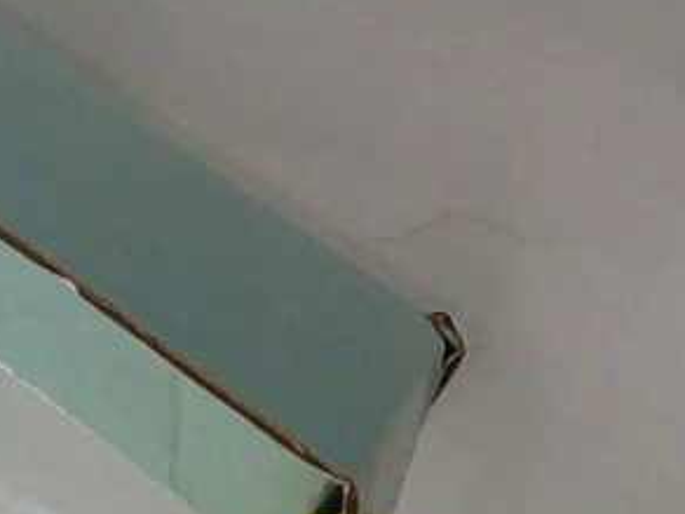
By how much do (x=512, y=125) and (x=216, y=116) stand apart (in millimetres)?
77

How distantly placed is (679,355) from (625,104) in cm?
6.4

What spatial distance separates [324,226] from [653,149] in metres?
0.09

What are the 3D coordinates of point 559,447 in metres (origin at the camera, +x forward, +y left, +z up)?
(0.232, -0.055, -0.048)

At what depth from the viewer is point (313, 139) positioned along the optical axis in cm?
24.0

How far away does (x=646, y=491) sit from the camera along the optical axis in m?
0.23

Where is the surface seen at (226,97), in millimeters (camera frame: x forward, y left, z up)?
(242, 30, 42)

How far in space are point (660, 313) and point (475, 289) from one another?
0.05 meters

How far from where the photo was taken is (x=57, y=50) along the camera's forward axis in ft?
0.82

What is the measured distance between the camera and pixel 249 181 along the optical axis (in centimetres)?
24.1

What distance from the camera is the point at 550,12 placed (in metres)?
0.23

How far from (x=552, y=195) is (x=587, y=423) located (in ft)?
0.19

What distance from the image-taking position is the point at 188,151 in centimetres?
24.3

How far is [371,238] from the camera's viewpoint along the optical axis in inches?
9.36

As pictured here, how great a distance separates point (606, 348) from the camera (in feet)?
0.76

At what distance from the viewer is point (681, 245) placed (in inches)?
9.00

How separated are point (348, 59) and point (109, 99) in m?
0.06

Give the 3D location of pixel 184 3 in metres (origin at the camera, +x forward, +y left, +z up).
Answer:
(0.243, 0.042, 0.067)
